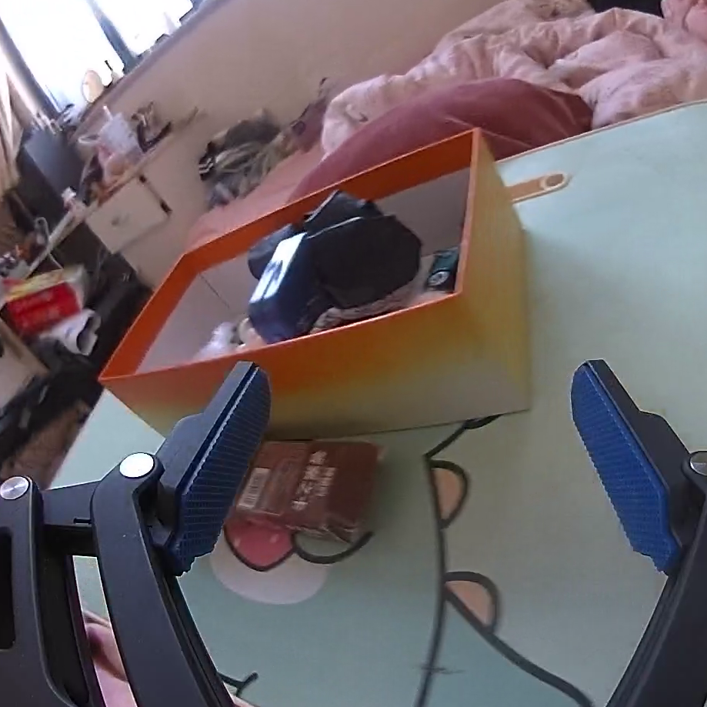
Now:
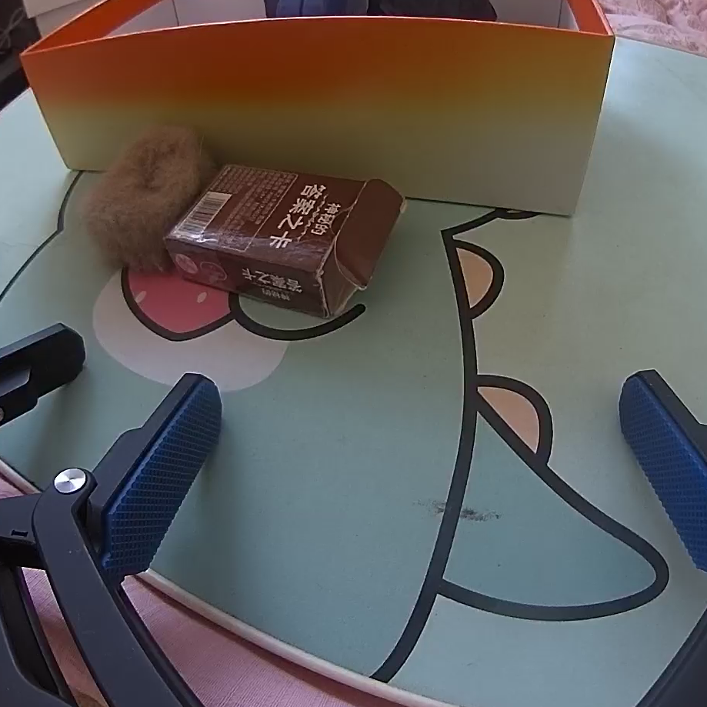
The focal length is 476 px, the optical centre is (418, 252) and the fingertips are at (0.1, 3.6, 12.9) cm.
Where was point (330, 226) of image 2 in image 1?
[328, 488]
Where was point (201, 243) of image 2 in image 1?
[256, 511]
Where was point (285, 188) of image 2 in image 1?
[300, 458]
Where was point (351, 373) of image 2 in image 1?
[365, 583]
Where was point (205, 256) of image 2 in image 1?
[262, 517]
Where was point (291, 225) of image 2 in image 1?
[305, 491]
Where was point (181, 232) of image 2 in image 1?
[244, 504]
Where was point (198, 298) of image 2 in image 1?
[272, 539]
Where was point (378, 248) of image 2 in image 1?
[366, 495]
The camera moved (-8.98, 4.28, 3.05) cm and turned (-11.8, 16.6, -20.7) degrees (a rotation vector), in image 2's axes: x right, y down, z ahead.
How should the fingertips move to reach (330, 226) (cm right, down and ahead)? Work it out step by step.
Match in image 1: (328, 488)
Lens distortion: too large to triangulate
Depth ≈ 14.1 cm
Right of the camera = (x − centre x) × depth / focal length = (330 − 418) × 14.1 / 476 = -2.6 cm
Down from the camera = (y − centre y) × depth / focal length = (226 − 252) × 14.1 / 476 = -0.8 cm
Offset = (right, down, depth) − fingertips = (-2.6, -0.8, 14.1) − (0.1, 3.6, 12.9) = (-2.7, -4.4, 1.2) cm
If I closed now, would that point be between the fingertips? no
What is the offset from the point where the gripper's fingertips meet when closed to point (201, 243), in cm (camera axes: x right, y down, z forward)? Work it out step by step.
Match in image 1: (256, 511)
Lens distortion: too large to triangulate
Depth ≈ 14.1 cm
Right of the camera ≈ -7.0 cm
Down from the camera ≈ -0.3 cm
Offset = (right, down, depth) − fingertips = (-7.0, -0.3, 14.1) − (0.1, 3.6, 12.9) = (-7.1, -3.9, 1.2) cm
If I closed now, would that point be between the fingertips? no
